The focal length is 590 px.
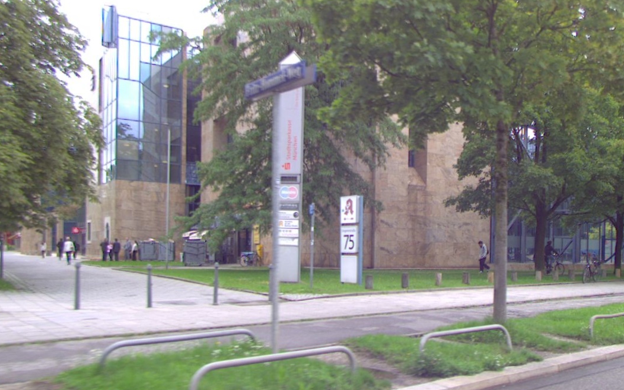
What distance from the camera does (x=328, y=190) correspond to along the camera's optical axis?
2752 centimetres

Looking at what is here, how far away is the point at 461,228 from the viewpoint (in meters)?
37.3

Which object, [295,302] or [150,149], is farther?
[150,149]

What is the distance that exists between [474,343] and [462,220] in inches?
1198

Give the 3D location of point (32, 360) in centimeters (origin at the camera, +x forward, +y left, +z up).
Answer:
(689, 319, -183)

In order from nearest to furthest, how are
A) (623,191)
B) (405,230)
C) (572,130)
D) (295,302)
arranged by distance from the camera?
(295,302)
(572,130)
(623,191)
(405,230)

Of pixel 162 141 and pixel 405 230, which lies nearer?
pixel 405 230

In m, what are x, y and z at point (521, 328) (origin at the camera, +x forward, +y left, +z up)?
(9.07, -3.37, -2.06)

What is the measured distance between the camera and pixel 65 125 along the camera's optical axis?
2032cm

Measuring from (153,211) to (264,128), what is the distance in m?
24.5

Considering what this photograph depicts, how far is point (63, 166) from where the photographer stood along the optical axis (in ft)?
61.1

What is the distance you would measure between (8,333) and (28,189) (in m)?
12.3

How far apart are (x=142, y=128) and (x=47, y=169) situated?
32143 mm

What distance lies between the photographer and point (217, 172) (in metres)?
25.0

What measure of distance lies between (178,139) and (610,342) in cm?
4497

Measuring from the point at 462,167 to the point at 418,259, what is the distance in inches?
477

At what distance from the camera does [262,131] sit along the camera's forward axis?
2572 cm

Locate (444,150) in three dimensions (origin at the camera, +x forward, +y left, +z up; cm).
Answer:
(3691, -841, 270)

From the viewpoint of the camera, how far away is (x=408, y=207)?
35.2 metres

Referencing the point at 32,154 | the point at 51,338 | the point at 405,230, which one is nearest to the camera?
the point at 51,338

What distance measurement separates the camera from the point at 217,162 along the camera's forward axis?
83.5 ft

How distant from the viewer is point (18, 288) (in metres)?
18.9

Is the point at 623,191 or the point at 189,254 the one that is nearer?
the point at 623,191
